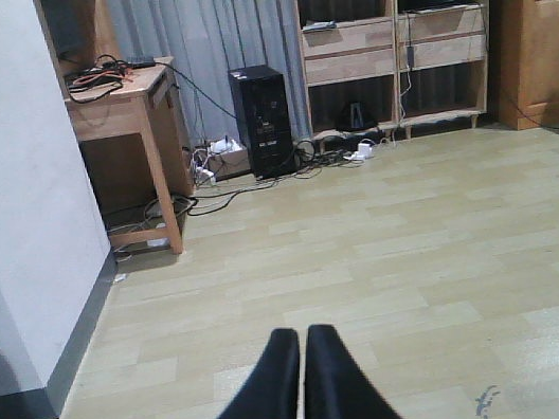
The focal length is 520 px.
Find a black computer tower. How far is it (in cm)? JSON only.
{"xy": [258, 92], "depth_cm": 289.9}
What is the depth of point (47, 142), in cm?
173.7
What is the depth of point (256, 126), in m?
2.98
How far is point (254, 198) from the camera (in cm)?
284.5
